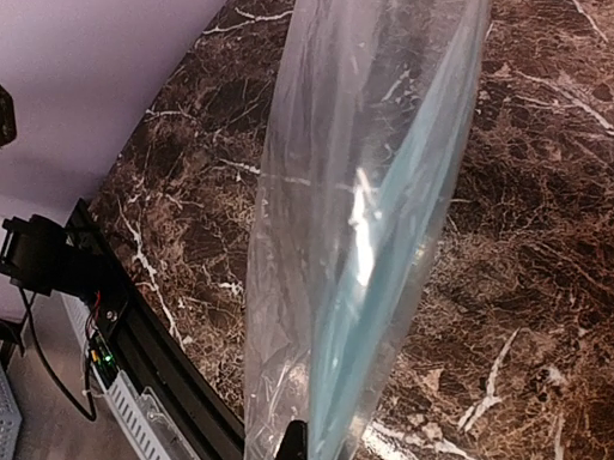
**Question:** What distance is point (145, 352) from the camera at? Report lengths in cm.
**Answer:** 40.7 cm.

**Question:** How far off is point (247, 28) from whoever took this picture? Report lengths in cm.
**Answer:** 53.7 cm.

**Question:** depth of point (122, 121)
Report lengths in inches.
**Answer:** 25.0 in.

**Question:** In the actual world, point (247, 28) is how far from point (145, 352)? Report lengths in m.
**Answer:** 0.449 m.

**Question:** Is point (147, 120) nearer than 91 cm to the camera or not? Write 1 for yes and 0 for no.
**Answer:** 1

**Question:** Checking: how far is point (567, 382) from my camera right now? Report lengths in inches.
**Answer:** 7.8 in.

